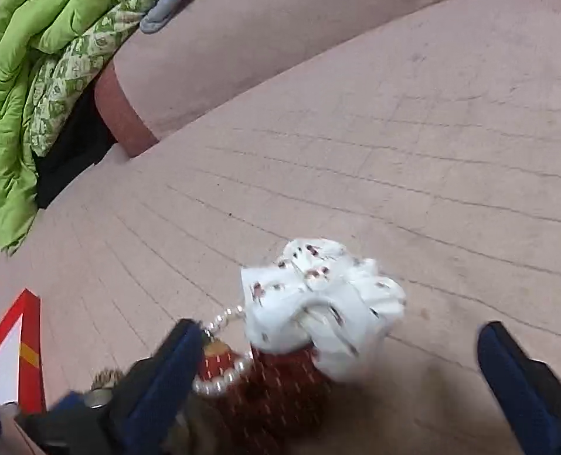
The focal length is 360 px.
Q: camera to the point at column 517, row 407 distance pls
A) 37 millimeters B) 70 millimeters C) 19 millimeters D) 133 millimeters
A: B)
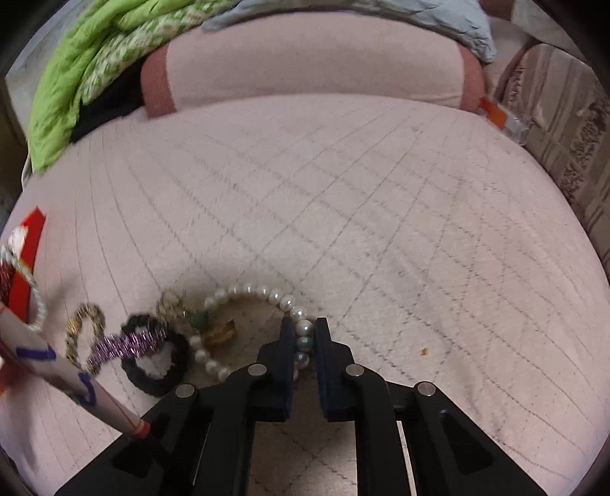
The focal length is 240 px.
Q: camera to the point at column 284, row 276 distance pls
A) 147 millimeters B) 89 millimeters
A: A)
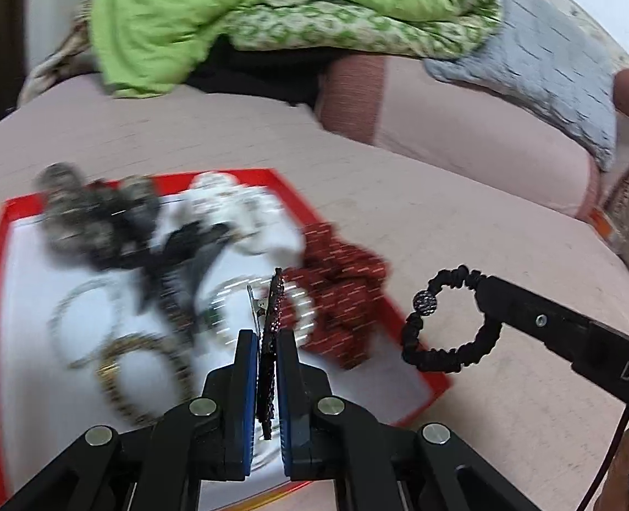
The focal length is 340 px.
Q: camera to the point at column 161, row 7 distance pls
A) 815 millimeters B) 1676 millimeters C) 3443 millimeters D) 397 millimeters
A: D)
